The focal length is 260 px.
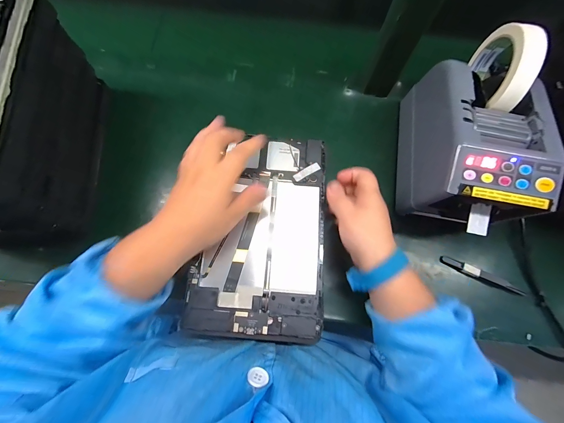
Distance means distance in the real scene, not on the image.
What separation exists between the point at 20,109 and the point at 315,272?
0.340 metres

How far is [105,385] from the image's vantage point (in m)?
0.213

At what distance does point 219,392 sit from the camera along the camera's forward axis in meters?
0.206

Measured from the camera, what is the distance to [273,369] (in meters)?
0.247

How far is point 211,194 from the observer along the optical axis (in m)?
0.252

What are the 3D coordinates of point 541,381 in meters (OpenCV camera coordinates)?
(1.082, 0.712, 1.108)

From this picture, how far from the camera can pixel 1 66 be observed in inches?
9.45

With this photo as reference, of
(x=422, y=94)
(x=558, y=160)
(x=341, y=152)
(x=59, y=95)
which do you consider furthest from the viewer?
(x=341, y=152)

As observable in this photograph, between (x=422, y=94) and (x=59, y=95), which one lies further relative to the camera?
(x=422, y=94)

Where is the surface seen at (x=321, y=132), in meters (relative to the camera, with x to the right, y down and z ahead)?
(0.065, -0.132, 0.440)

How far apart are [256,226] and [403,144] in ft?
0.806

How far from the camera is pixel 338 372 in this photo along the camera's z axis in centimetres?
25.5

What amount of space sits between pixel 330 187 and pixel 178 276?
0.661ft

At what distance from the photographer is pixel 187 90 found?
0.433 meters

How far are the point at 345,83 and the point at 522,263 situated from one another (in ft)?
1.210

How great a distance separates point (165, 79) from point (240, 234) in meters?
0.300

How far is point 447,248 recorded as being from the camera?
37.1 cm

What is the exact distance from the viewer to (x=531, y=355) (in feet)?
3.686

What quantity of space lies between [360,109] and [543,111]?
22.4 cm

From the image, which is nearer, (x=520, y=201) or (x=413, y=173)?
(x=520, y=201)

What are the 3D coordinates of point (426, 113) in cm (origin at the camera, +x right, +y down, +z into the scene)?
(18.0, -12.3, 33.0)

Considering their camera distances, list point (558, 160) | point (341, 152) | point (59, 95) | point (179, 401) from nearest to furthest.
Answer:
1. point (179, 401)
2. point (558, 160)
3. point (59, 95)
4. point (341, 152)

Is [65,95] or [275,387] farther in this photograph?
[65,95]
